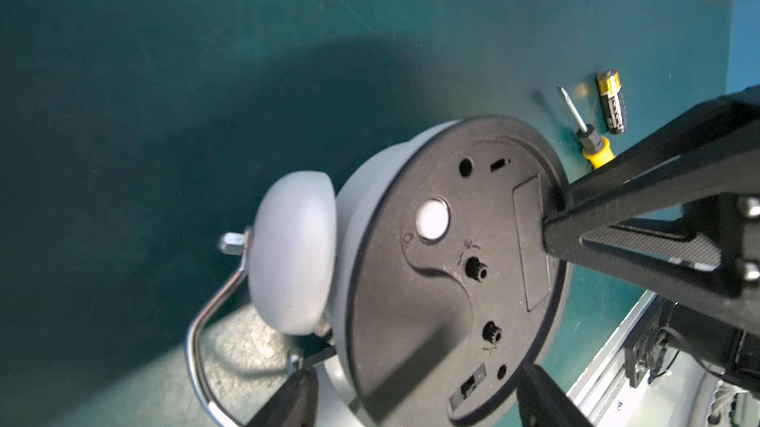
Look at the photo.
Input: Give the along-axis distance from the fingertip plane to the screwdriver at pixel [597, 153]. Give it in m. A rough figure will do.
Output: Approximately 0.16 metres
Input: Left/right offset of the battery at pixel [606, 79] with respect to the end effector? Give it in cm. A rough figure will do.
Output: Right by 14 centimetres
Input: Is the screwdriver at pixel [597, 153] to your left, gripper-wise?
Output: No
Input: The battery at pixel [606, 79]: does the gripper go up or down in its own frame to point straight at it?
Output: Up
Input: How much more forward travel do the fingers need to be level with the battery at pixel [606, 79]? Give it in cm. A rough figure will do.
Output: Approximately 18 centimetres
